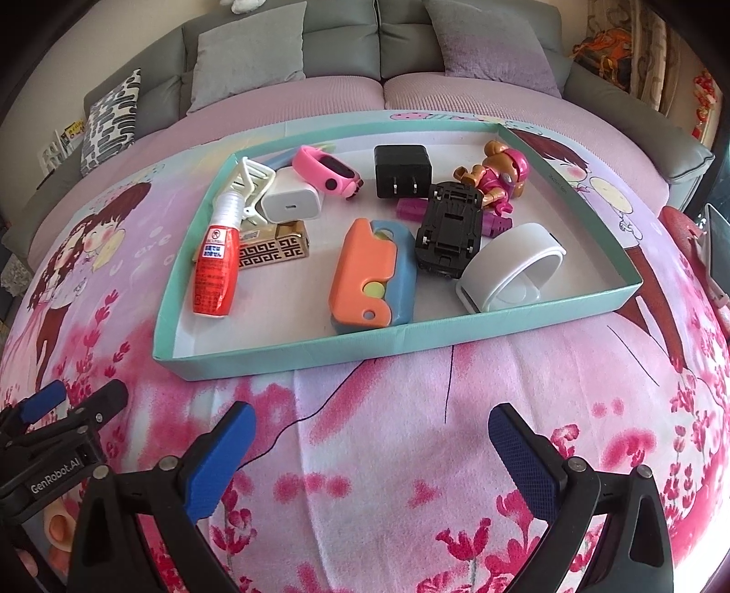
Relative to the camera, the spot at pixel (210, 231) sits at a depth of 13.4 centimetres.
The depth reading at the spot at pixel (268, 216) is 18.6 centimetres.
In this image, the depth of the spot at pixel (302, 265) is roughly 16.7 centimetres.
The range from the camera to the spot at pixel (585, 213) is 15.4 centimetres.
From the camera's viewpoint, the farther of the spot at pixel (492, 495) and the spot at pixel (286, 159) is the spot at pixel (286, 159).
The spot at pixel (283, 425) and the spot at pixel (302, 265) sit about 9.5 centimetres from each other.
